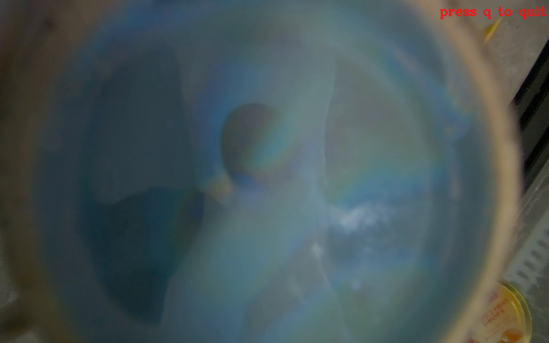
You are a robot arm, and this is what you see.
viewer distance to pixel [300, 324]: 13.5cm.
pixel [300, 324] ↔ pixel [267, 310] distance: 8.4cm.
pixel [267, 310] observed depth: 7.2cm.
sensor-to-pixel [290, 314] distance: 13.4cm.
